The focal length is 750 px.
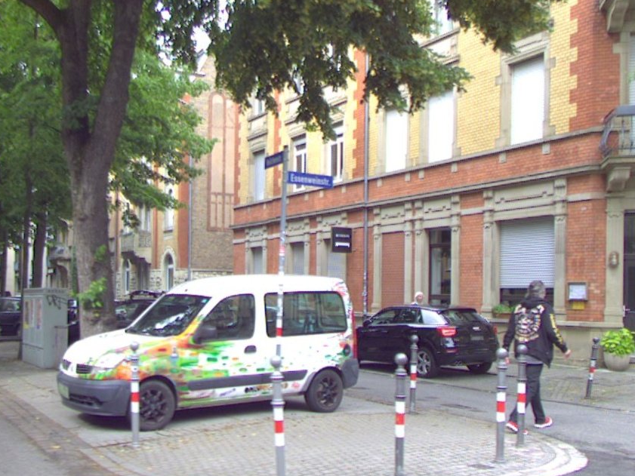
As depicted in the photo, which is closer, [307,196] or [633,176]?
[633,176]

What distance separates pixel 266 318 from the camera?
1084 centimetres

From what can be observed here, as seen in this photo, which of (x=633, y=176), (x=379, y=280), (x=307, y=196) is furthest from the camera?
(x=307, y=196)

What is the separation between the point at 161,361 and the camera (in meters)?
8.24

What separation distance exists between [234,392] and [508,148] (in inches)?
511

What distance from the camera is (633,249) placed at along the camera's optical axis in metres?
18.0

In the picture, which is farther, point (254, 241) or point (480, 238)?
point (254, 241)

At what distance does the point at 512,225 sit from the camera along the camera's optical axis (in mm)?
20026

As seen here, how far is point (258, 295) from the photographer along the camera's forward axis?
9334 mm

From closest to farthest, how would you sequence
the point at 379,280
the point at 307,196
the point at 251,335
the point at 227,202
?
1. the point at 251,335
2. the point at 379,280
3. the point at 307,196
4. the point at 227,202

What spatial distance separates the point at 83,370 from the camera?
8.26 meters

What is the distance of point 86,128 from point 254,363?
4918mm

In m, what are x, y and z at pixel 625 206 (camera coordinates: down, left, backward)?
(-0.62, -6.54, -17.71)

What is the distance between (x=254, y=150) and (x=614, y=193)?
16.2 m

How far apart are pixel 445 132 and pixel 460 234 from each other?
2.93m

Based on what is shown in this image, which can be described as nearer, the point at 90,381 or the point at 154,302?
the point at 90,381

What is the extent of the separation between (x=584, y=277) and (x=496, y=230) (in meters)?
2.79

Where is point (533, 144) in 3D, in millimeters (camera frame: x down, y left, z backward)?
(-2120, -5052, -19360)

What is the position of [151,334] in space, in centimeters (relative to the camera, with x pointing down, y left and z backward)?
(113, 203, -888)

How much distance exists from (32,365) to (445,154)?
12.8 m

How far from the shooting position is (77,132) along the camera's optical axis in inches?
449

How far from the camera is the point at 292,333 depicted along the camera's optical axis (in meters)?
9.43

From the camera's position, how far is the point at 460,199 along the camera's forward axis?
21.2 m
